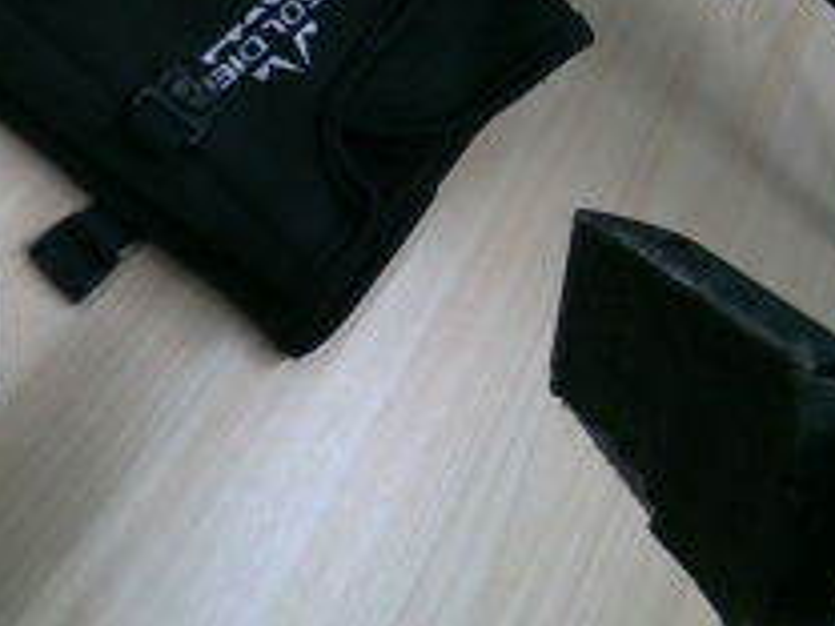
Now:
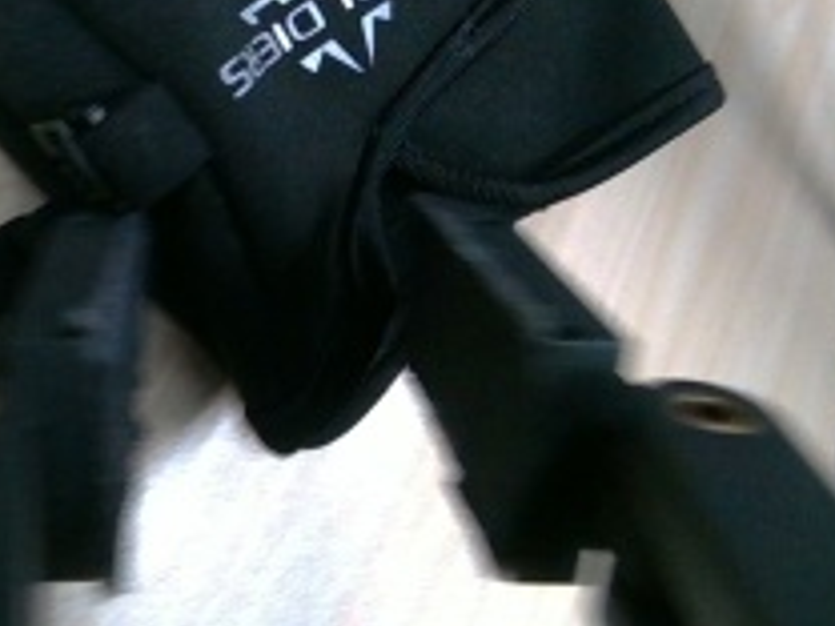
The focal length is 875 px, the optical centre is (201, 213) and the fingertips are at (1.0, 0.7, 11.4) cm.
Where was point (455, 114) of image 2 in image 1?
[383, 86]
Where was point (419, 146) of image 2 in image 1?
[358, 112]
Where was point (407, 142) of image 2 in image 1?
[348, 111]
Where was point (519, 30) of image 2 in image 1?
[423, 19]
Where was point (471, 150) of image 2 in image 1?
[400, 107]
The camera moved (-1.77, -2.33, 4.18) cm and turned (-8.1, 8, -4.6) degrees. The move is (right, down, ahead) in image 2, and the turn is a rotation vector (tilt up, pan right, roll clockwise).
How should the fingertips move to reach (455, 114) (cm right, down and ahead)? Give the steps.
Match in image 1: (383, 86)
Lens distortion: small
Corrected for the turn = (383, 86) rotated by (8.1, -8, 4.6) degrees = (276, -29)
Parallax in x = 276 − 455 = -179 px
Pixels from centre = 276 − 201 = 75 px
Depth = (focal length × move right − pixels from centre × move ahead) ÷ parallax = (875 × (-1.77) − 75 × 4.18) ÷ (-179) = (-1548.75 − 313.5) ÷ (-179) = -1862.25 ÷ (-179) = 10.4 cm
Right of the camera = (x − centre x) × depth ÷ focal length = (455 − 201) × 10.4 ÷ 875 = 3.0 cm
Down from the camera = (y − centre y) × depth ÷ focal length = (114 − 213) × 10.4 ÷ 875 = -1.2 cm
From the fingertips = (right, down, depth) − fingertips = (3.0, -1.2, 10.4) − (1.0, 0.7, 11.4) = (2.0, -1.9, -1.0) cm
Between the fingers? no
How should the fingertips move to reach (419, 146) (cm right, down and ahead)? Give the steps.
Match in image 1: (358, 112)
Lens distortion: small
Corrected for the turn = (358, 112) rotated by (8.1, -8, 4.6) degrees = (249, -5)
Parallax in x = 249 − 419 = -170 px
Pixels from centre = 249 − 201 = 48 px
Depth = (focal length × move right − pixels from centre × move ahead) ÷ parallax = (875 × (-1.77) − 48 × 4.18) ÷ (-170) = (-1548.75 − 200.64) ÷ (-170) = -1749.39 ÷ (-170) = 10.3 cm
Right of the camera = (x − centre x) × depth ÷ focal length = (419 − 201) × 10.3 ÷ 875 = 2.6 cm
Down from the camera = (y − centre y) × depth ÷ focal length = (146 − 213) × 10.3 ÷ 875 = -0.8 cm
From the fingertips = (right, down, depth) − fingertips = (2.6, -0.8, 10.3) − (1.0, 0.7, 11.4) = (1.6, -1.5, -1.1) cm
Between the fingers? maybe
